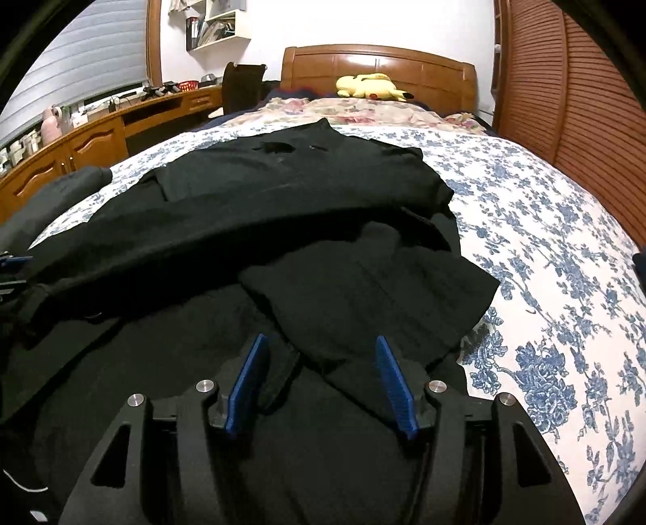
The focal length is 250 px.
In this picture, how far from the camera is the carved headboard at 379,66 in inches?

47.5 inches or so.

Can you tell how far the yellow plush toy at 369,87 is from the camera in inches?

It's roughly 47.8 inches from the lens.

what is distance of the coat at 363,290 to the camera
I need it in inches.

Depth: 5.1 inches.

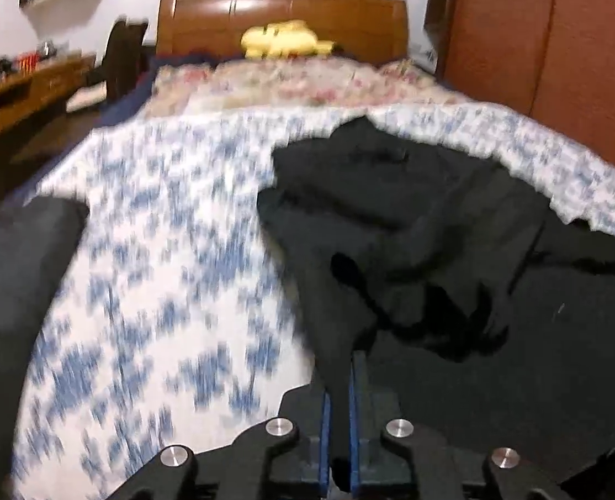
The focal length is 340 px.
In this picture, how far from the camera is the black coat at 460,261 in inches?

11.7 inches or so.

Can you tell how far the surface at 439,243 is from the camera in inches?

It's roughly 12.4 inches from the lens.

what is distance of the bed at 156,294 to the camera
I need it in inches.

Depth: 11.0 inches.

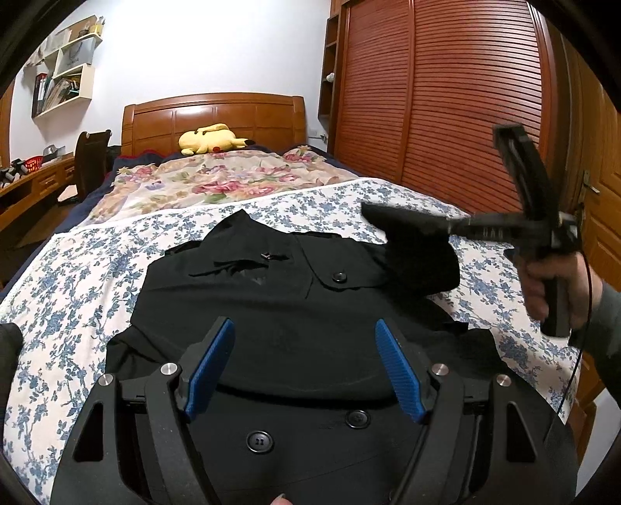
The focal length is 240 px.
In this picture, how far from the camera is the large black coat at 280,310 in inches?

12.3 inches or so.

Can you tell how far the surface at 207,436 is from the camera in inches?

It's roughly 6.1 inches from the lens.

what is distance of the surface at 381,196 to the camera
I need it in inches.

Depth: 28.6 inches.

